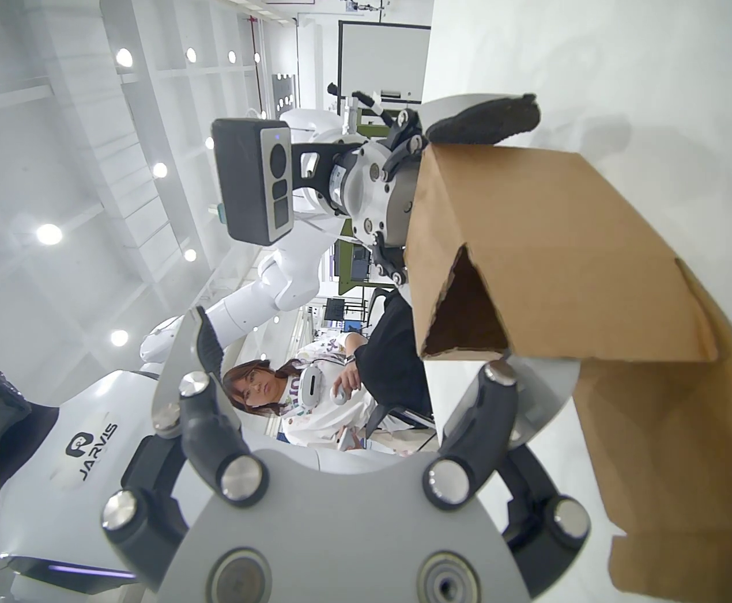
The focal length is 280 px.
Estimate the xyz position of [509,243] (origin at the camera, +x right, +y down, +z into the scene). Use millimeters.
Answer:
(48, -20, 90)

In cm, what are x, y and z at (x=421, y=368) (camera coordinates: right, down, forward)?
(15.2, 17.5, 75.1)

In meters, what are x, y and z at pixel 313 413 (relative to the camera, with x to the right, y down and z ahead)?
(-0.190, 0.410, 1.046)

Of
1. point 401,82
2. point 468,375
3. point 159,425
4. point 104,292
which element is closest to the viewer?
point 159,425

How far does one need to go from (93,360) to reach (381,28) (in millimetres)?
4997

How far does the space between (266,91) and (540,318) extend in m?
7.219

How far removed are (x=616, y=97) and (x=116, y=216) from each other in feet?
17.687

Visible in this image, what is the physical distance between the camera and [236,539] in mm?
51

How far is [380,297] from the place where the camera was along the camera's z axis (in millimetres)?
1203

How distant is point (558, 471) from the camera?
151 mm

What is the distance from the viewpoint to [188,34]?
3.723 m

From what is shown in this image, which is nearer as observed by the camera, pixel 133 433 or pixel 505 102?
pixel 505 102

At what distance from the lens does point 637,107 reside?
3.96 inches

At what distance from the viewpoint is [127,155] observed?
3.707 m

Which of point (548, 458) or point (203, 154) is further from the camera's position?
point (203, 154)

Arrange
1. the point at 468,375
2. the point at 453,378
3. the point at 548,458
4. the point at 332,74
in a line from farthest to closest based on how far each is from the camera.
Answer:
the point at 332,74
the point at 453,378
the point at 468,375
the point at 548,458

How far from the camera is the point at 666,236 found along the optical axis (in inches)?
3.71

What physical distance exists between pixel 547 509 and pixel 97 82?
18.116ft

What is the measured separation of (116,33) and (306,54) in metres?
2.935

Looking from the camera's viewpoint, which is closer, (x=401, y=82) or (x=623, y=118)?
(x=623, y=118)

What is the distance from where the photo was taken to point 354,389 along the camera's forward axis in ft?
3.291

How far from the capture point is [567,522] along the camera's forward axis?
0.211 ft

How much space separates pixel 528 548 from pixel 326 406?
40.74 inches
